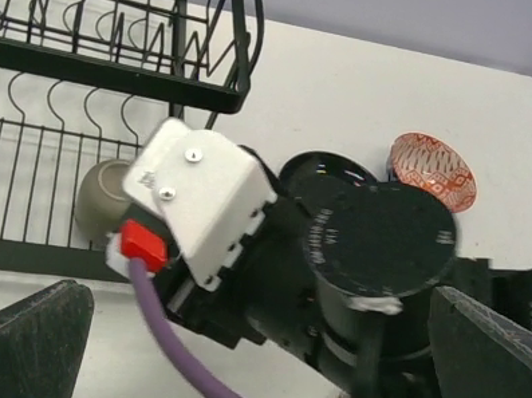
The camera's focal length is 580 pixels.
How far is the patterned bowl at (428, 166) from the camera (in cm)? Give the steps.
Actual size ≈ 11.5 cm
Edges: (392, 148), (475, 191)
Size in pixels = √((475 − 392)² + (191 − 148)²) = 93 px
Depth = focal length × actual size / size in pixels = 580 × 11.5 / 93 = 71.7 cm
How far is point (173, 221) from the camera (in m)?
0.243
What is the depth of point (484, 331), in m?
0.109
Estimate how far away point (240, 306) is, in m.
0.304
